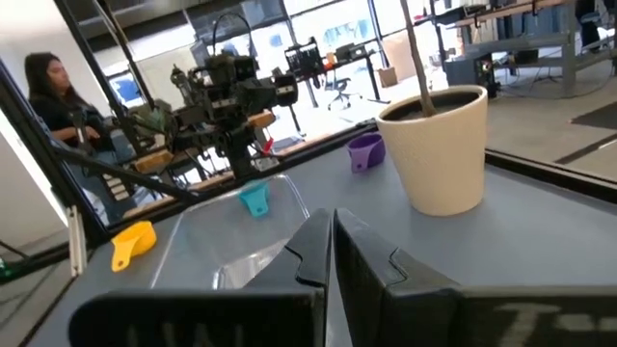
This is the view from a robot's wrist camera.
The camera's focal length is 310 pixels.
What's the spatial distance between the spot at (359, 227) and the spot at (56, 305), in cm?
Looks like 68.3 centimetres.
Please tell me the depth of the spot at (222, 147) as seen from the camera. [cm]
Maybe 69.9 centimetres.
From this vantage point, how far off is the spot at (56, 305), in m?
0.551 metres from the camera.
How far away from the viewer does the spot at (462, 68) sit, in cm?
It's roughly 372.2 centimetres from the lens.
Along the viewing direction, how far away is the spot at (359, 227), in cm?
Depth: 9.0 centimetres.
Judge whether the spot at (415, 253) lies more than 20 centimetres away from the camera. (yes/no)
Yes.
